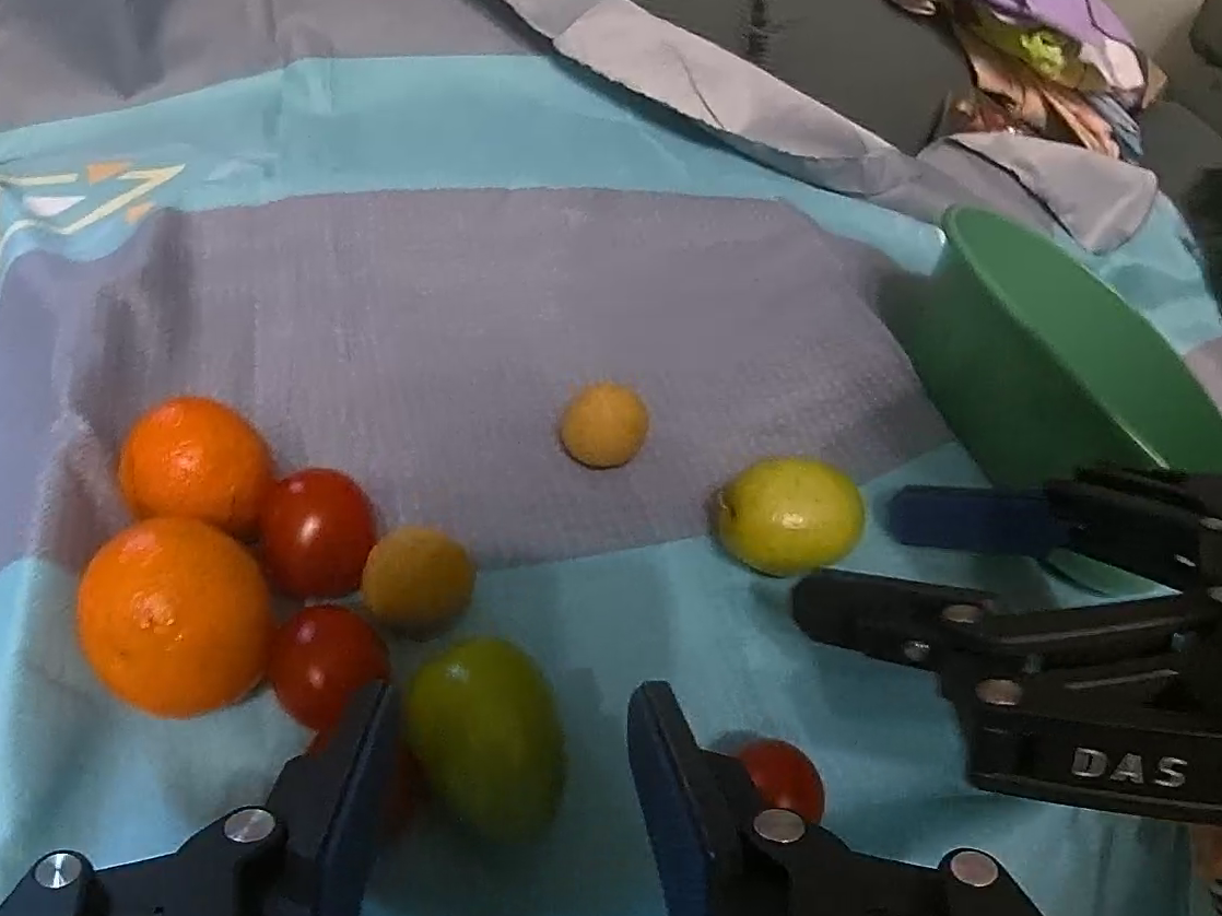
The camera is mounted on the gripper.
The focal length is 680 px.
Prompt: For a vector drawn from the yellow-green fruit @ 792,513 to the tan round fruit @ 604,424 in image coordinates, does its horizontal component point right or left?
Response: Left

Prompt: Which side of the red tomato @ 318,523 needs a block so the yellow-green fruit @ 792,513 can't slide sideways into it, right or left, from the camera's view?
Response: Right

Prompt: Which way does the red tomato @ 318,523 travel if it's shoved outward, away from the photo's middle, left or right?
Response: Left

